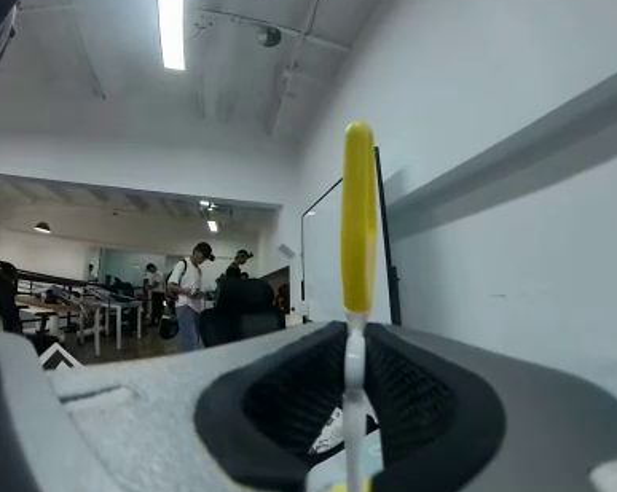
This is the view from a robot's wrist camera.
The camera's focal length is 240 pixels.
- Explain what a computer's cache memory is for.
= Cache memory keeps frequently used data close to the processor so that it can be reached faster than from main memory.
- Determine whether pixel (211, 51) or the spot at (357, 217) is closer to the camera.
= spot at (357, 217)
- Need depth of pixel (259, 206) from the camera. (Unit: feet) Just the number.
= 11.0
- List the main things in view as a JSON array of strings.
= ["yellow-handled object with a white neck", "grey and black device", "white board", "ceiling lights", "people", "tables", "dark chair", "backpack", "white walls"]
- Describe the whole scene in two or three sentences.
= A slim object with a yellow handle and a white neck stands upright in the foreground, in front of a grey and black device. Behind it is a white-walled room with a tall board against the wall and a bright ceiling light. Several people are standing near tables and a dark chair in the background on the left.
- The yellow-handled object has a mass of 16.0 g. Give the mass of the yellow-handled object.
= The yellow-handled object has a mass of 16.0 g.
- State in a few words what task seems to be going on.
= Holding up a slim handled tool
